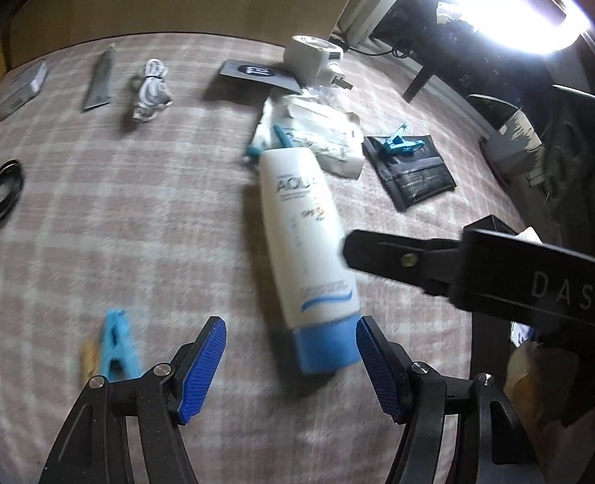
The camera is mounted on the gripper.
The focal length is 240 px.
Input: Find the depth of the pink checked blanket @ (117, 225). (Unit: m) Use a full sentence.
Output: Relative to the camera, the pink checked blanket @ (117, 225) sits at a depth of 0.119 meters.
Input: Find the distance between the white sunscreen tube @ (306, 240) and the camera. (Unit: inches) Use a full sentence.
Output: The distance from the camera to the white sunscreen tube @ (306, 240) is 5.1 inches.
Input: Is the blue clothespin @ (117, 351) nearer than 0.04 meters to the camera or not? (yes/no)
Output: no
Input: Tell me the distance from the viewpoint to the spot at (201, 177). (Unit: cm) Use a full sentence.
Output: Measured from the camera, the spot at (201, 177) is 14.9 centimeters away.
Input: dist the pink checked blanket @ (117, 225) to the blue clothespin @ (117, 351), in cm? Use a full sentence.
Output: The real-world distance between the pink checked blanket @ (117, 225) and the blue clothespin @ (117, 351) is approximately 7.6 centimeters.
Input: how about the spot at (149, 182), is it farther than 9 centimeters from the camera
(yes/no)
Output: yes
